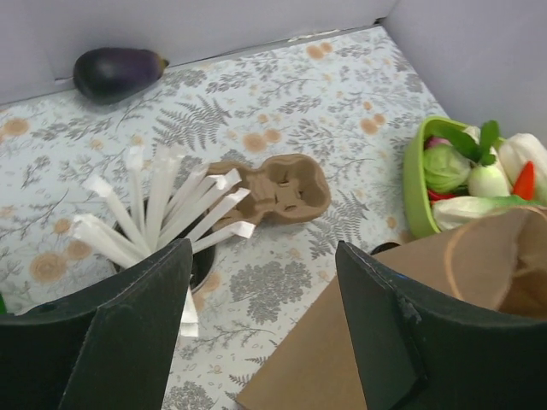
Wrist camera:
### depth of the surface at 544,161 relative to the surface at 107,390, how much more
20.2 in.

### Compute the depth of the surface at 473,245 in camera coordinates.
11.6 in.

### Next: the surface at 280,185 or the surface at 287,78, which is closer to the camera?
The surface at 280,185.

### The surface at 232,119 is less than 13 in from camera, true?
No.

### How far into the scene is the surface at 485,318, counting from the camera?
2.6 in.

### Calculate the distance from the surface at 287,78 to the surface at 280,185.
10.2 in.

